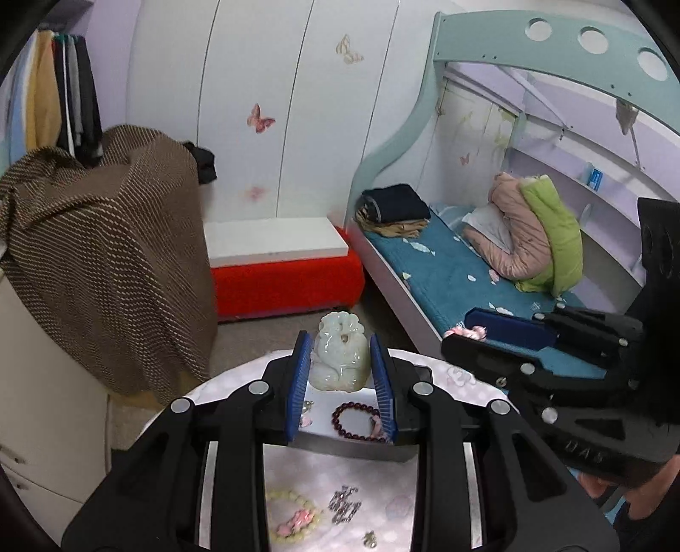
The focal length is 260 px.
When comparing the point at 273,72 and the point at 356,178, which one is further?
the point at 356,178

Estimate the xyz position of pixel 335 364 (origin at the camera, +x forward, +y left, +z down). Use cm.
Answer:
(12.0, 0.2, 4.4)

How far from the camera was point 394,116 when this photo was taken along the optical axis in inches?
44.09

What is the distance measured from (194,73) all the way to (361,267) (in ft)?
3.795

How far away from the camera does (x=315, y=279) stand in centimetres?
114.5

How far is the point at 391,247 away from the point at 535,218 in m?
0.737

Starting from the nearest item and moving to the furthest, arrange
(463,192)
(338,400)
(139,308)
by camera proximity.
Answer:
(338,400), (139,308), (463,192)

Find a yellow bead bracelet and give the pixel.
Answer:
[291, 514]

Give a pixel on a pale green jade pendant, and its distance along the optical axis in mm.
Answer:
[340, 357], 121 mm

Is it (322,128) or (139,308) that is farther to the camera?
(322,128)

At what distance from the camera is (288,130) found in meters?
1.021

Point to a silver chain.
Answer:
(344, 503)

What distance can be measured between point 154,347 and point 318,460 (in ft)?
1.574

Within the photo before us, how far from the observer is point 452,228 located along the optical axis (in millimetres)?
1415

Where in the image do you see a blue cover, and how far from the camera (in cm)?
(446, 272), 106.1 cm

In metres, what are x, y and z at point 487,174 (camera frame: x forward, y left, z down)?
(1.538, -1.039, -0.700)

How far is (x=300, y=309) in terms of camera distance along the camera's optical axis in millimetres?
1232

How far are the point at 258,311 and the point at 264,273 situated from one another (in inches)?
8.51

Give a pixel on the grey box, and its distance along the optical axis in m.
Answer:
[340, 442], 0.193 m

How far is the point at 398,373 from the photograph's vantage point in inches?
3.57

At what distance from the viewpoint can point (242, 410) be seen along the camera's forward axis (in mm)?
67

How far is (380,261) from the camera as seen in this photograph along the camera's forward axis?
112.2 centimetres

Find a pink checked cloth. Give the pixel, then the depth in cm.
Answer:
[340, 476], 21.0 cm
